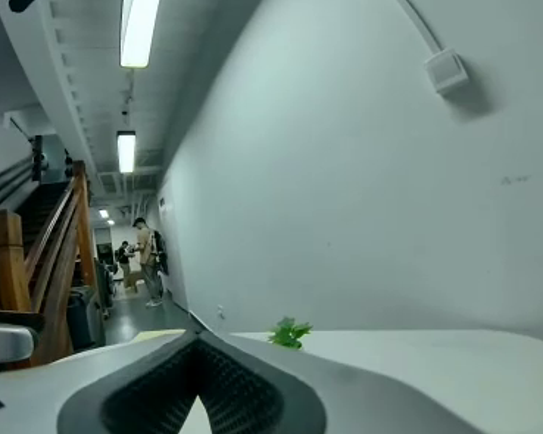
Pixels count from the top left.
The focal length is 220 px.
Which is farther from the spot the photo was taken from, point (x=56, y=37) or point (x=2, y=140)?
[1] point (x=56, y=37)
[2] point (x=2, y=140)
[2]
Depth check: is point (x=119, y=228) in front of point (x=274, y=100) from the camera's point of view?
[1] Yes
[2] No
[2]
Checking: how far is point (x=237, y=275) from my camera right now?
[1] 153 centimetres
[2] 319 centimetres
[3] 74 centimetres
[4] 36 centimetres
[1]
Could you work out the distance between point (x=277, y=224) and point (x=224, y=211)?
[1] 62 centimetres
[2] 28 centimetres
[1]
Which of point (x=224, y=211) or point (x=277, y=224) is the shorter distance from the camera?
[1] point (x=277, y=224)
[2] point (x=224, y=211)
[1]
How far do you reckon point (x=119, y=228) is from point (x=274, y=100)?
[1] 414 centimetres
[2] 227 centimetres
[1]
